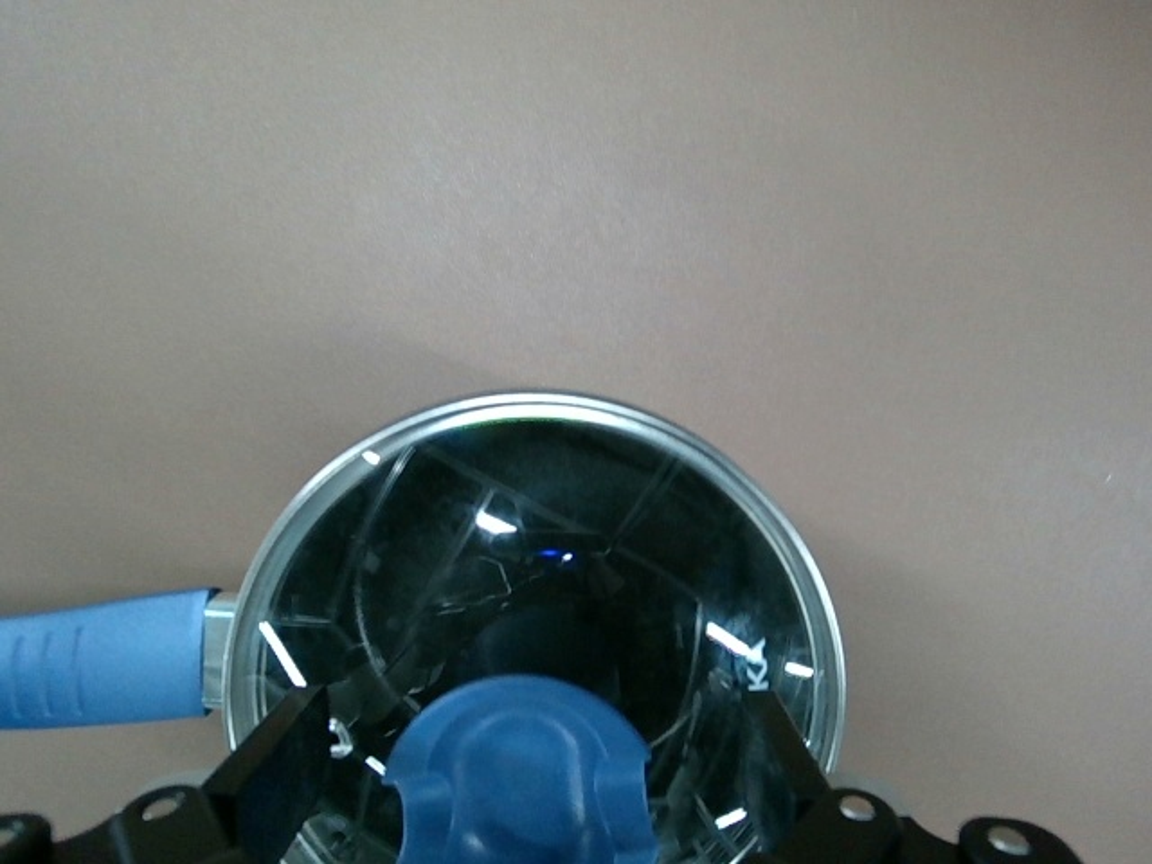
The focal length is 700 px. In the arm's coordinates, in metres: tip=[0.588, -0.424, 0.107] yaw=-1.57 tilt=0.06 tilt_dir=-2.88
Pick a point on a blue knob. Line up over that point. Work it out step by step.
Blue knob: pixel (522, 773)
Where the gripper would land: (537, 703)
Error right in the picture ≈ -0.002 m
Error up in the picture ≈ -0.002 m
Picture right, in the arm's axes = (cos(yaw), sin(yaw)) = (cos(-1.57), sin(-1.57)) = (0.001, -1.000)
Picture up, in the arm's axes = (-sin(yaw), cos(yaw)) = (1.000, 0.001)
Move = error right · picture right + error up · picture up = -0.002 · (0.001, -1.000) + (-0.002) · (1.000, 0.001) = (-0.002, 0.002) m
Goal = tip + move = (0.588, -0.424) + (-0.002, 0.002) = (0.586, -0.422) m
Length of the move = √((-0.002)² + 0.002²) = 0.003 m
Lined up to begin with (within 0.02 m)? 0.003 < 0.02, so yes
